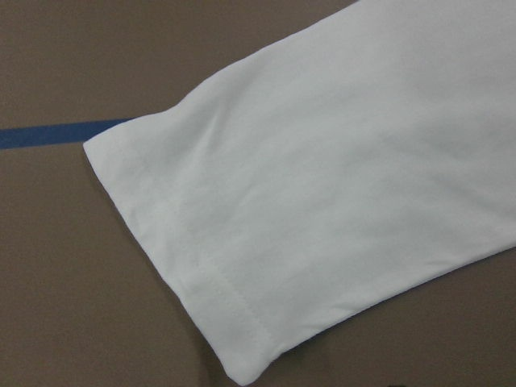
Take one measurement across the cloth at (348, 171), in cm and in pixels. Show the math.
Actual size ≈ 14.2 cm
Endpoints: (281, 40), (409, 288)
Apparent size = √((409 - 281)² + (288 - 40)²) = 279 px
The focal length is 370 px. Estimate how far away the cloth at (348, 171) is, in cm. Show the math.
Depth = focal length · actual size / apparent size = 370 · 14.2 / 279 = 18.8 cm
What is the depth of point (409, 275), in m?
0.177
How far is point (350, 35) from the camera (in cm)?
20.6
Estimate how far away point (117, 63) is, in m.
0.191
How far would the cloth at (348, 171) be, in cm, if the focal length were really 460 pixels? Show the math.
Depth = focal length · actual size / apparent size = 460 · 14.2 / 279 = 23.4 cm
